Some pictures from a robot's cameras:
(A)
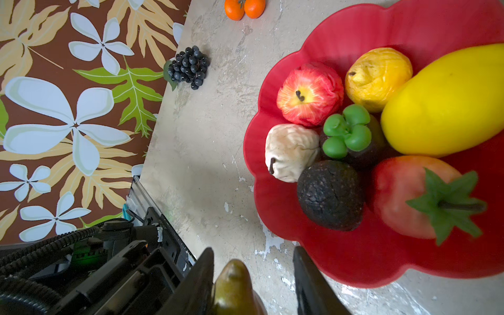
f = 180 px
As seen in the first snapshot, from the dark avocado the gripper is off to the left.
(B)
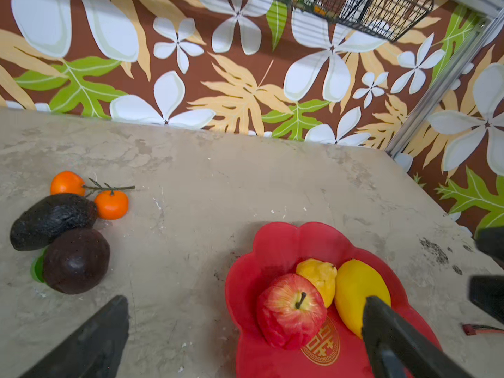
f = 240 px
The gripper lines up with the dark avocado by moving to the left.
